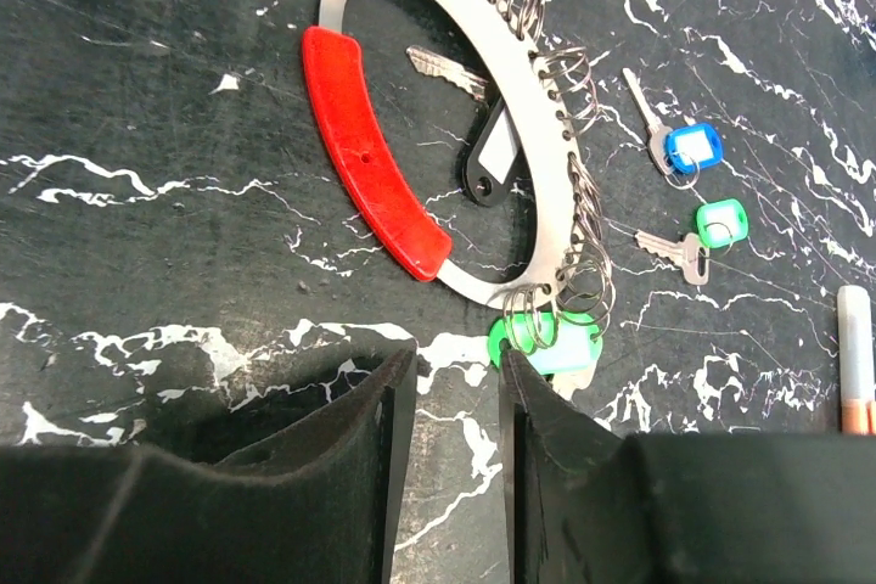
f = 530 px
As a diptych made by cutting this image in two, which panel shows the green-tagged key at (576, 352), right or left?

right

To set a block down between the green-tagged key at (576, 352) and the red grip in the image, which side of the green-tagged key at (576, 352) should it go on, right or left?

left

